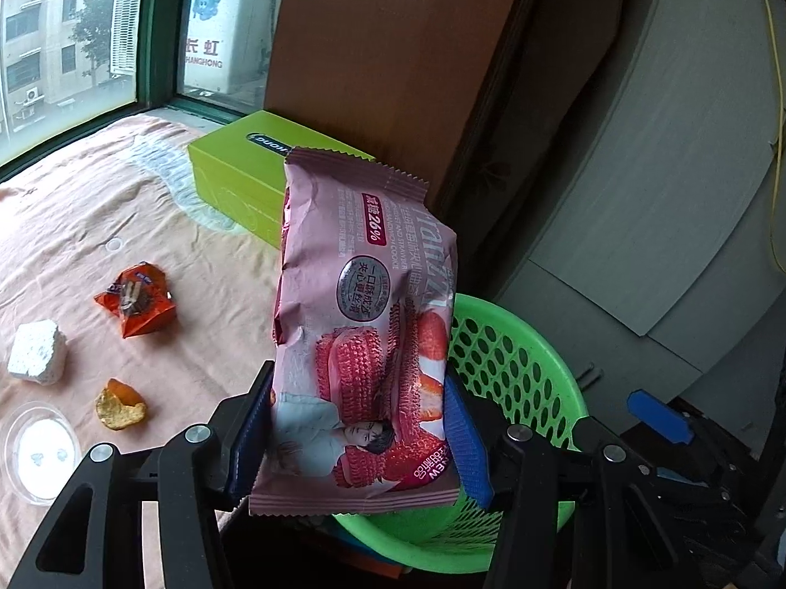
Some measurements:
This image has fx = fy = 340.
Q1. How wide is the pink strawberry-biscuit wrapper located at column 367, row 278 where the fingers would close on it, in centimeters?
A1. 5.6 centimeters

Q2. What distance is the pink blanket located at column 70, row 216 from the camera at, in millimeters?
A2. 366 millimeters

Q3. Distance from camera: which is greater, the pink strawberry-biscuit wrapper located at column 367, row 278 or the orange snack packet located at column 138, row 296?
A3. the orange snack packet

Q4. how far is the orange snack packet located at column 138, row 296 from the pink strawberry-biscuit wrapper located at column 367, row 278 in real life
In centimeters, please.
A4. 27.0 centimeters

